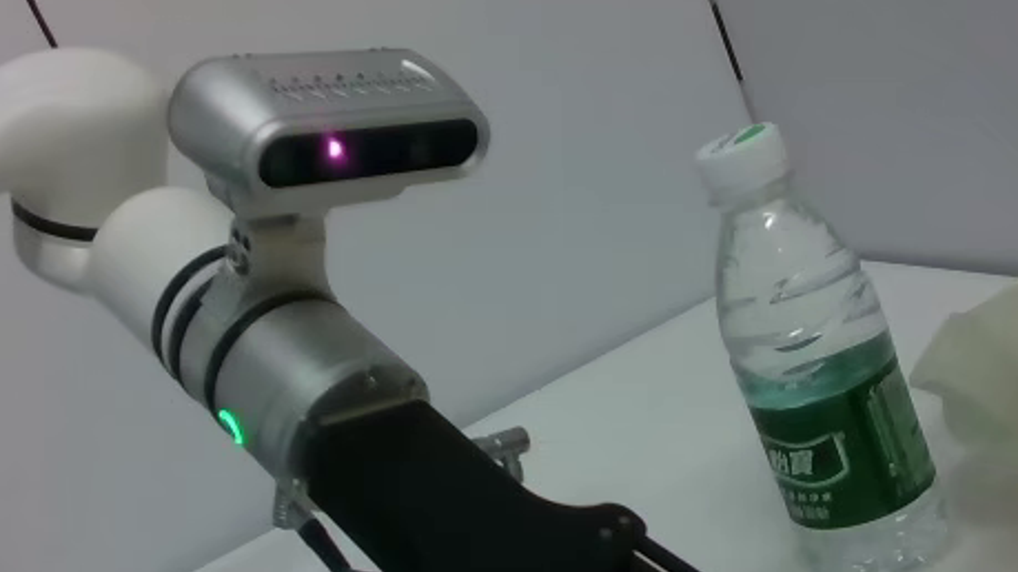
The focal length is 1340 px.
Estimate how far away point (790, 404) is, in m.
0.497
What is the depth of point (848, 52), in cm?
81.5
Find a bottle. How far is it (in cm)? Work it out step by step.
Pixel: (799, 309)
Edges: (740, 380), (886, 327)
Size in pixels = √((886 − 740)² + (380 − 327)²) = 155 px
True size ≈ 5.6 cm
Depth = focal length × true size ÷ size in pixels = 1340 × 5.6 ÷ 155 = 48.4 cm
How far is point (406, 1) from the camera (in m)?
0.847
